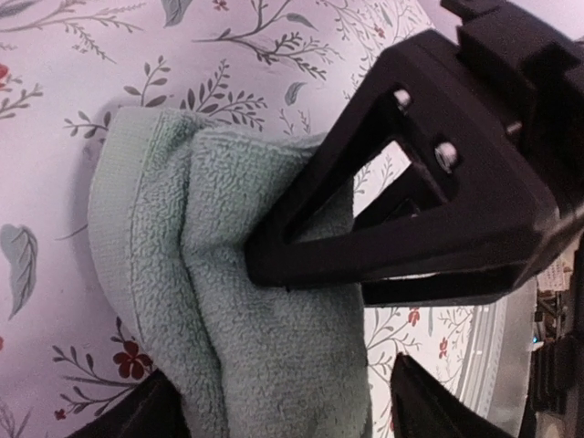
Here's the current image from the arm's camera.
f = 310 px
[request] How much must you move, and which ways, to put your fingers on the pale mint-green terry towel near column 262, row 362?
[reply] Left: 0.8 cm, then up: 1.9 cm, then back: 1.1 cm.
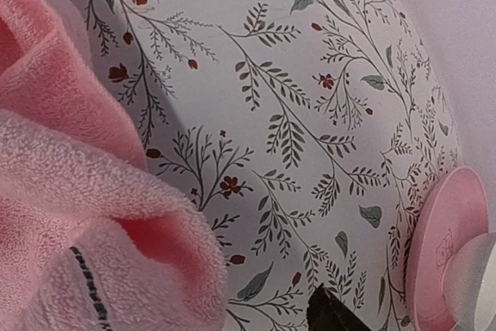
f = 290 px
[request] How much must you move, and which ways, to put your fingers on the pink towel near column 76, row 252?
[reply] Left: 4.3 cm, then up: 3.1 cm, then back: 0.8 cm.
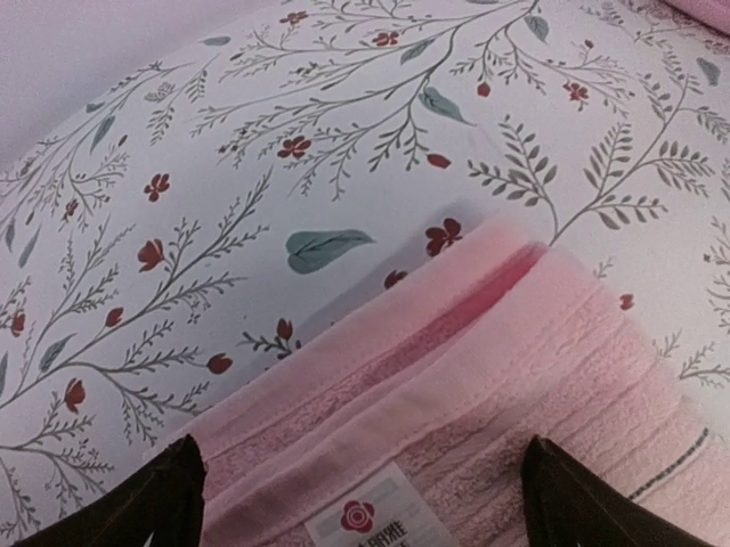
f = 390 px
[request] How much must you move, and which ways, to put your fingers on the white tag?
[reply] Right: 0.5 cm, then down: 0.8 cm, then back: 1.1 cm.
